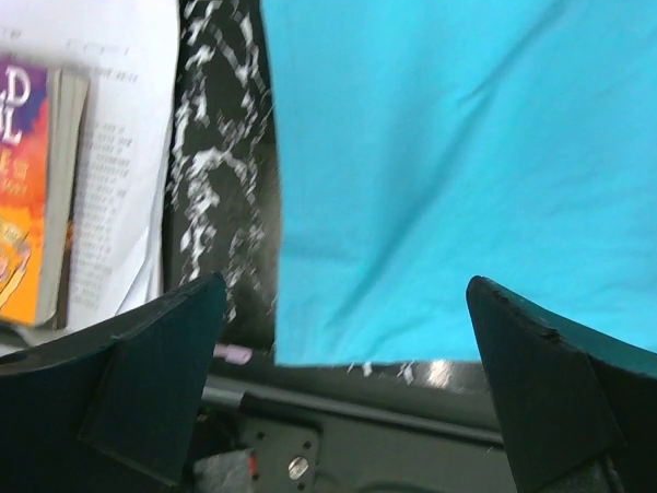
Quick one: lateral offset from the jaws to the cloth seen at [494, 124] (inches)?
4.1 to the right
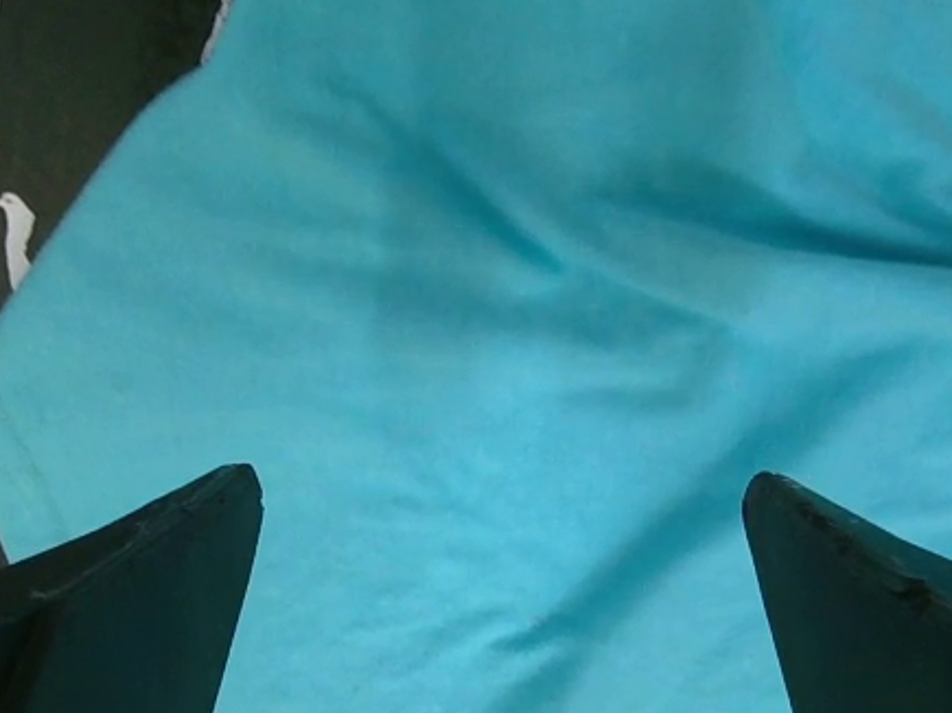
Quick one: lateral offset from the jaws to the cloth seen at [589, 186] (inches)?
0.8 to the right
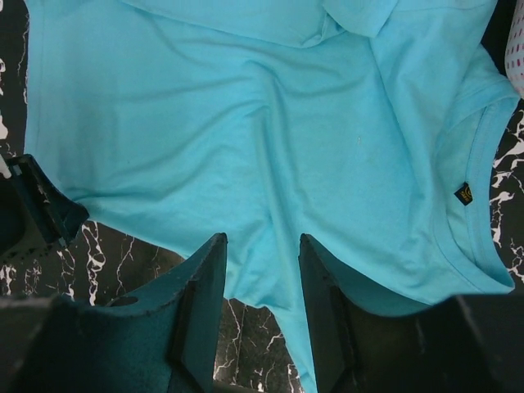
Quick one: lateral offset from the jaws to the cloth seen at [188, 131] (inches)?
3.3 to the left
